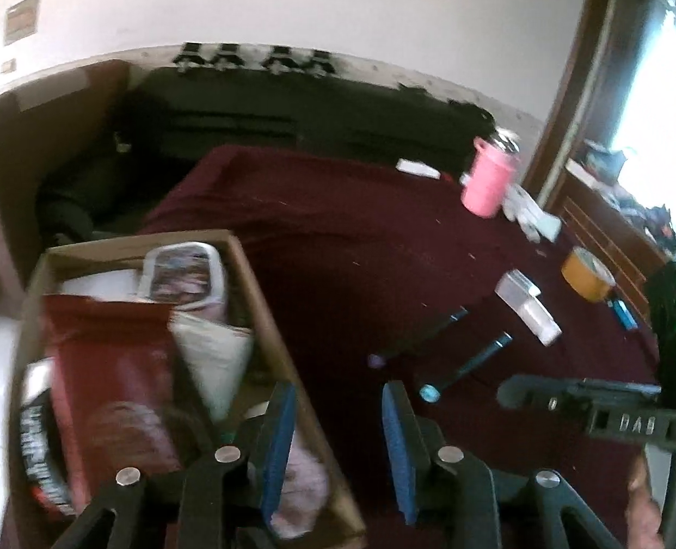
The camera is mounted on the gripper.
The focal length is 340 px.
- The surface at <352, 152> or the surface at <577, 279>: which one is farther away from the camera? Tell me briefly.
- The surface at <352, 152> lies farther out.
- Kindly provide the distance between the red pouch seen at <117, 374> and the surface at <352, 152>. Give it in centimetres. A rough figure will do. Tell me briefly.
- Looks like 142 cm.
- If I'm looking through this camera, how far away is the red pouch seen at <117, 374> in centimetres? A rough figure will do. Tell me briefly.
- 14 cm or so.
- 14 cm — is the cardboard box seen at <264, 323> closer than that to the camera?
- no
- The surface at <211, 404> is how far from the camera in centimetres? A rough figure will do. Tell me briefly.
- 17 cm.
